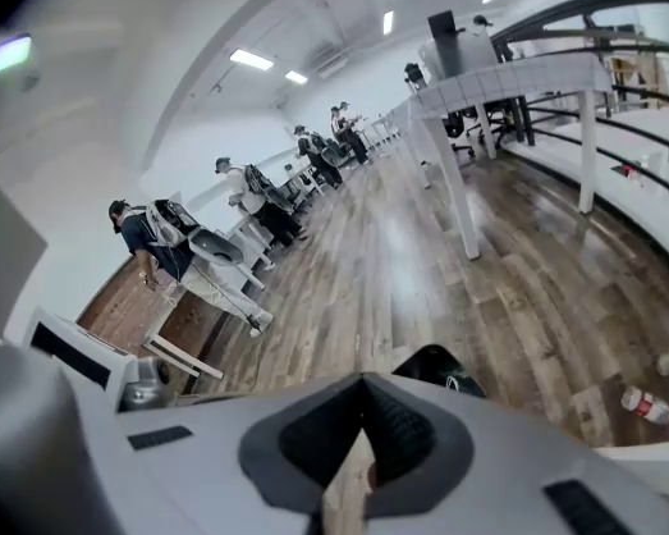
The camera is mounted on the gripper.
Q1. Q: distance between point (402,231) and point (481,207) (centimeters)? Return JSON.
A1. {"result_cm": 56.5}

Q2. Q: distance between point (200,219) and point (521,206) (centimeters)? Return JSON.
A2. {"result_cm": 352.1}

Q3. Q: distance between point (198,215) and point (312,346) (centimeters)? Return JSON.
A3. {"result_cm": 265.8}

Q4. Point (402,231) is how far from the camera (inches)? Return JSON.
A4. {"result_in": 52.5}

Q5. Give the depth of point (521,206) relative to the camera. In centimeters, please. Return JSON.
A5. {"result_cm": 77.5}

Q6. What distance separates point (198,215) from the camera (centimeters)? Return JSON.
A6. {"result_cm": 256.4}

